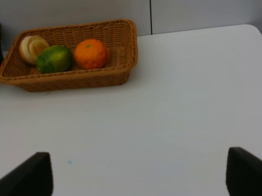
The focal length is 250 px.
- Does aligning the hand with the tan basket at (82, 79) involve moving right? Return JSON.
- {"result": false}
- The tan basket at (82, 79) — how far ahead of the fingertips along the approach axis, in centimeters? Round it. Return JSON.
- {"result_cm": 38}
